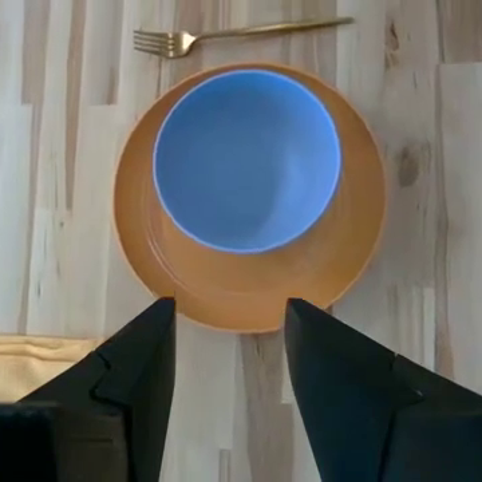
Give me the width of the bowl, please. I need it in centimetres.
14.9 cm
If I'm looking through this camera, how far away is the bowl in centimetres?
39.4 cm
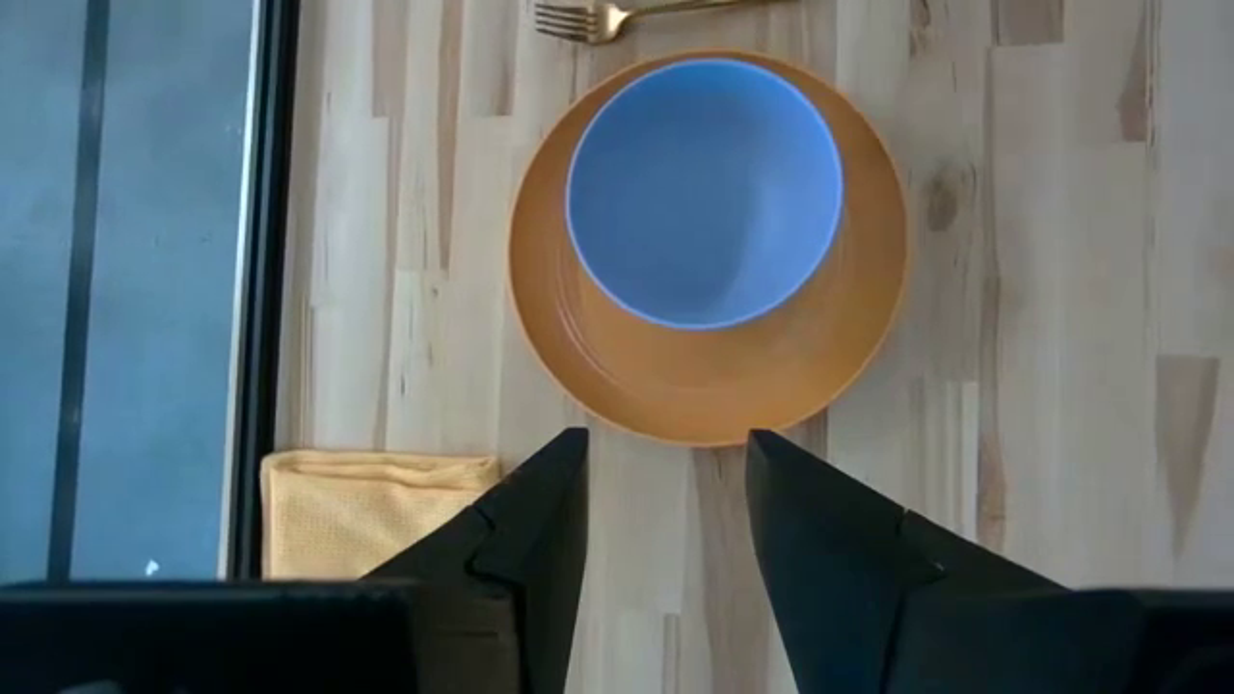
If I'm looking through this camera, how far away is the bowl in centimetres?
38.6 cm
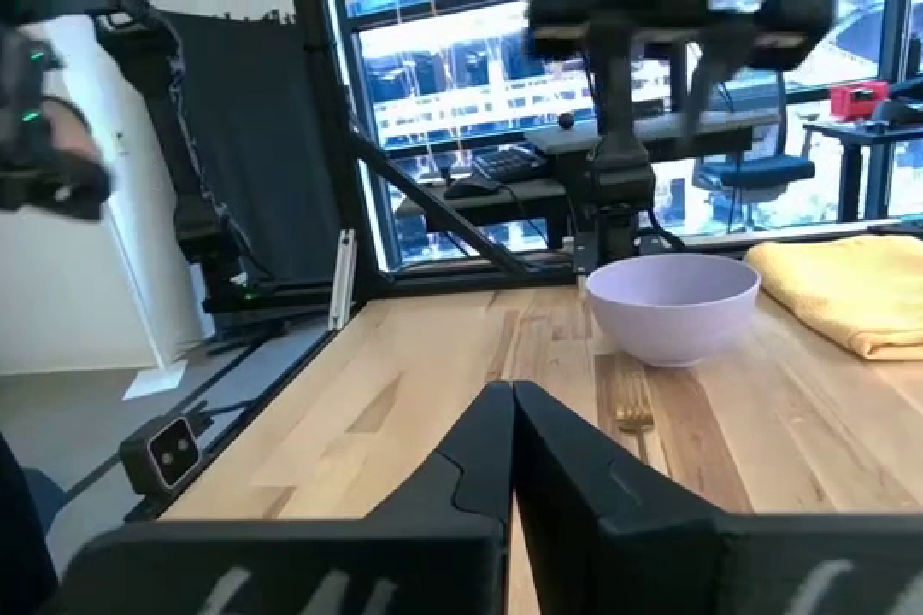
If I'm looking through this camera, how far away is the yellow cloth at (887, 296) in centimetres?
54.5 cm
